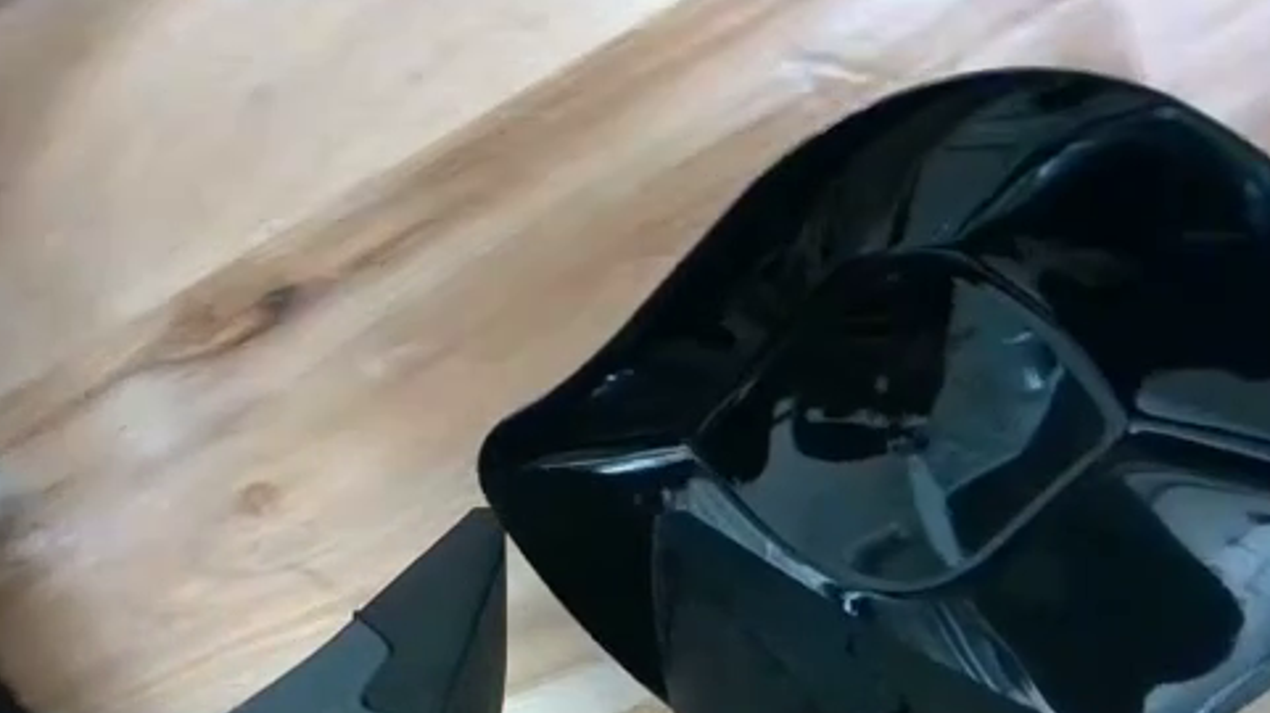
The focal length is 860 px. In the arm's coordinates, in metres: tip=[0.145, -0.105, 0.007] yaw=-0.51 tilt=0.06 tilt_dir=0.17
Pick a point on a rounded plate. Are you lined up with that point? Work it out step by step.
Rounded plate: pixel (930, 426)
Where the gripper would land: (579, 507)
Error right in the image ≈ 0.040 m
Error up in the image ≈ 0.018 m
Image right, in the arm's axes = (cos(yaw), sin(yaw)) = (cos(-0.51), sin(-0.51)) = (0.873, -0.488)
Image up, in the arm's axes = (-sin(yaw), cos(yaw)) = (0.488, 0.873)
Move = error right · image right + error up · image up = 0.040 · (0.873, -0.488) + 0.018 · (0.488, 0.873) = (0.044, -0.004) m
Target = tip + move = (0.145, -0.105) + (0.044, -0.004) = (0.189, -0.109) m
Length of the move = √(0.044² + (-0.004)²) = 0.044 m
Lined up (within 0.02 m)? 0.044 ≥ 0.02, so no
